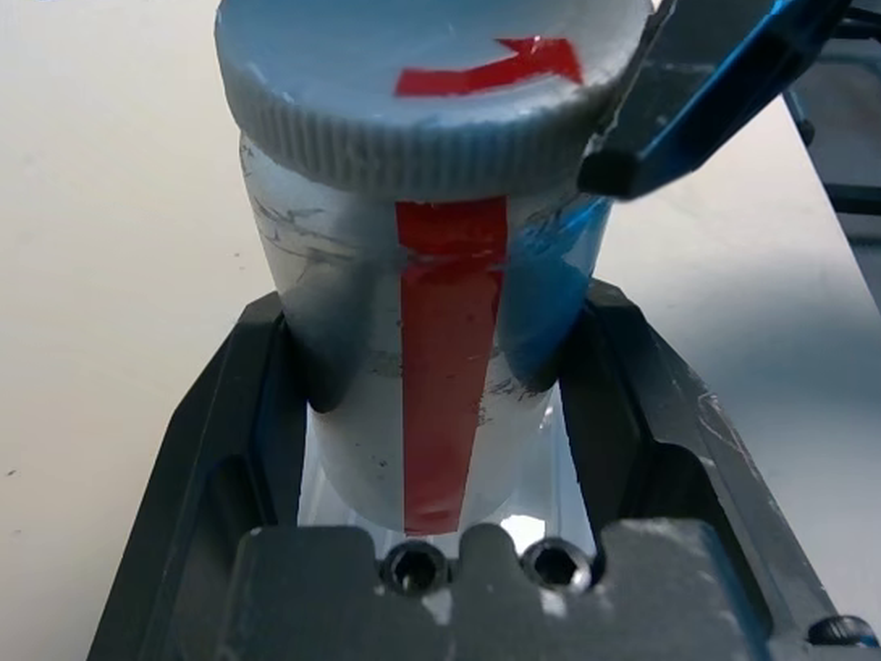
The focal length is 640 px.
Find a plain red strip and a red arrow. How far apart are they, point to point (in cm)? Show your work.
Plain red strip: pixel (451, 282), depth: about 7.5 cm
Red arrow: pixel (537, 55), depth: about 6.5 cm
Difference in the image plane: about 2.4 cm
Depth difference = 7.5 - 6.5 = 1.0 cm
Total distance = sqrt(difference in the image plane^2 + depth difference^2) = sqrt(2.4^2 + 1.0^2) = 2.6 cm
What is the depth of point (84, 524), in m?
0.203
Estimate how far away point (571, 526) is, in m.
0.211
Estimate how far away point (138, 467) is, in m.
0.218
